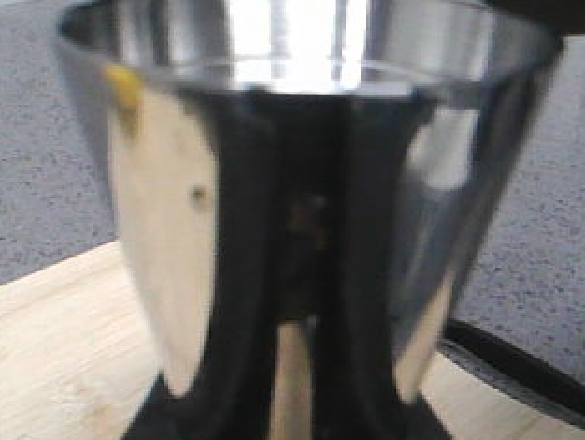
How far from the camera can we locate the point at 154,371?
277mm

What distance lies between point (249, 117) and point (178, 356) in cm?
2.8

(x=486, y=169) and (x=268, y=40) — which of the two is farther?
(x=268, y=40)

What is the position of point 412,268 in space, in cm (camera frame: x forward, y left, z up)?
(7.3, -0.9, -0.4)

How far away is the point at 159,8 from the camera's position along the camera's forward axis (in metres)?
0.10

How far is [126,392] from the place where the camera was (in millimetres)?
269

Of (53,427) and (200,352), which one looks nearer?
(200,352)

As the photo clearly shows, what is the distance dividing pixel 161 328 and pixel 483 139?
0.03 meters

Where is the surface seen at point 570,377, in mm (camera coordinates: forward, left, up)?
(306, -91, -51)

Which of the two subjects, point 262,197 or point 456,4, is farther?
point 456,4

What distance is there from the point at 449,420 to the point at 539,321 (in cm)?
9.1

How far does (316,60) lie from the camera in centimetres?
11.2

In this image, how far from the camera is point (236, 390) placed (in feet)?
0.26

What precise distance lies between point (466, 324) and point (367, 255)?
0.26 m

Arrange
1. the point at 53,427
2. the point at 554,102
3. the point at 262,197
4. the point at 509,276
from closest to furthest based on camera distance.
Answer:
the point at 262,197 → the point at 53,427 → the point at 509,276 → the point at 554,102

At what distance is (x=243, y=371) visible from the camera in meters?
0.08

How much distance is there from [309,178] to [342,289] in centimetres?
1.1

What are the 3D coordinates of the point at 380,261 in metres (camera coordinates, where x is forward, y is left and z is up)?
(0.071, -0.007, -0.003)

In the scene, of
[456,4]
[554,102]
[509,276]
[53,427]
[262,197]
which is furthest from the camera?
[554,102]

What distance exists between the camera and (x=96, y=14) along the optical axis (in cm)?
9.4

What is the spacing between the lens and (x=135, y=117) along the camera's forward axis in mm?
67

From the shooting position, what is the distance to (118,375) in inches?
10.83

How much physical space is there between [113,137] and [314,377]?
26 mm
